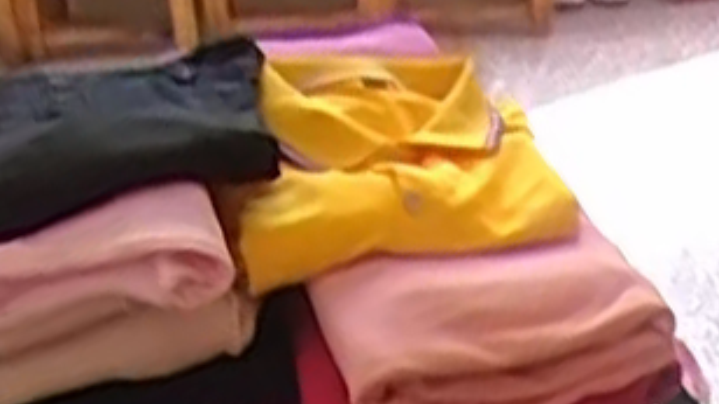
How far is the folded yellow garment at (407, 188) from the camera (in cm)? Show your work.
Endpoints: (235, 254), (574, 194)
Real span ≈ 22.0 cm
Span in pixels = √((574 − 235)² + (254 − 194)²) = 344 px
Focal length ≈ 1480 px
Distance from the camera = focal length × real span / span in pixels = 1480 × 22.0 / 344 = 94.7 cm
